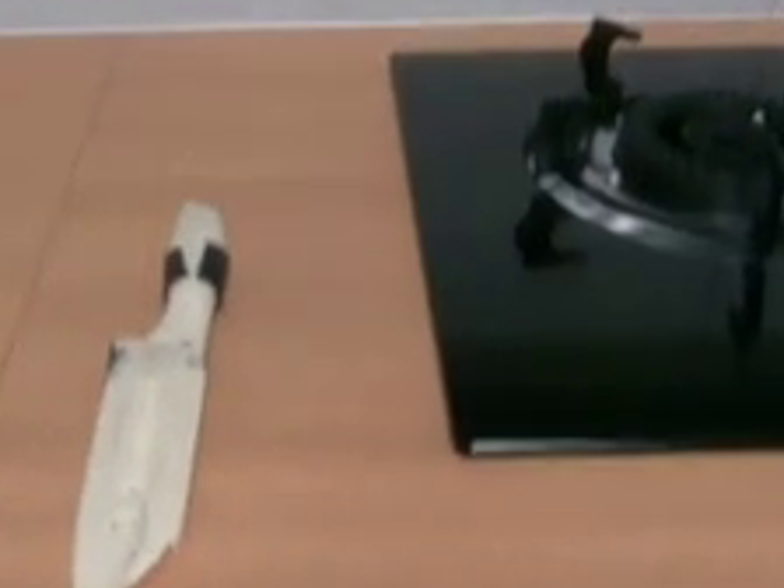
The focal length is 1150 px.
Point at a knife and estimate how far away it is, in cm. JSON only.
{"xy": [155, 365], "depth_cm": 43.7}
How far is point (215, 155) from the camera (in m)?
0.593
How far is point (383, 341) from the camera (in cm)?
47.0
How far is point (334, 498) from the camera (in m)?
0.400
